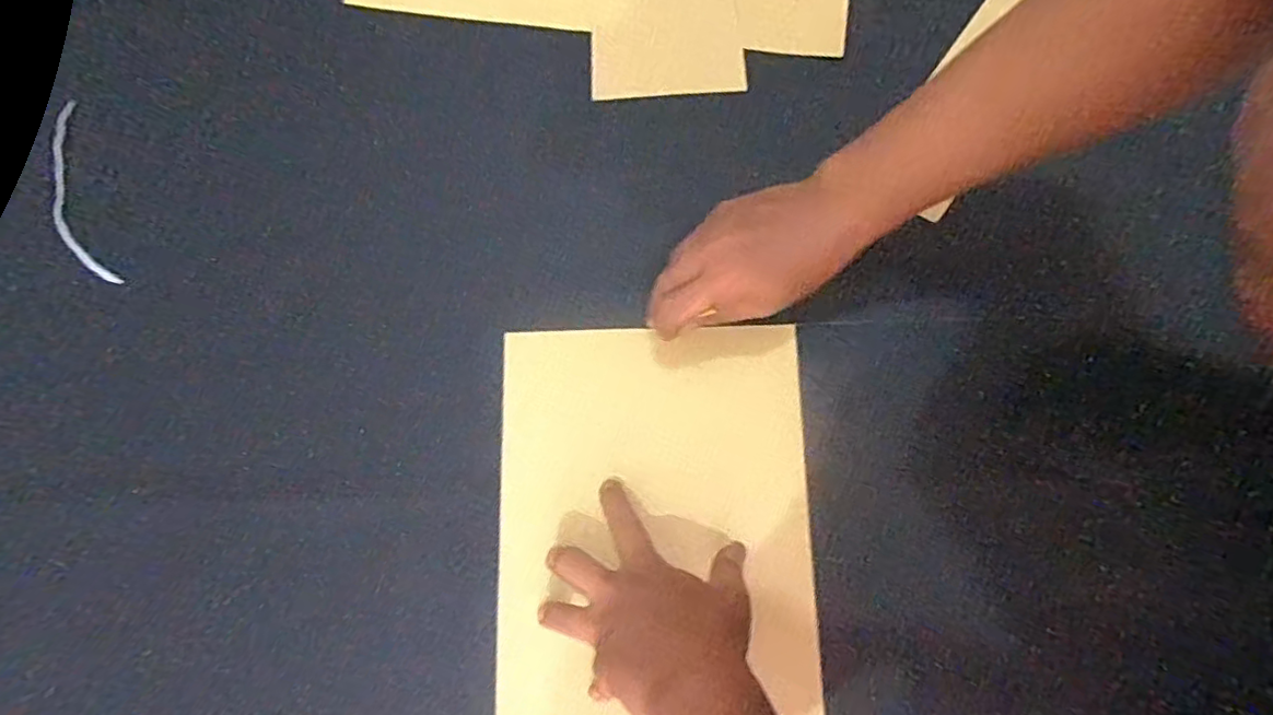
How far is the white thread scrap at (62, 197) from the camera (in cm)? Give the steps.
Endpoints: (67, 100), (117, 285)
Actual span ~ 15.1 cm
Span in the image = sqrt((117 - 67)**2 + (285 - 100)**2) = 192 px
Focal length ~ 640 px
Depth = focal length * actual span / span in the image = 640 * 15.1 / 192 = 50.3 cm
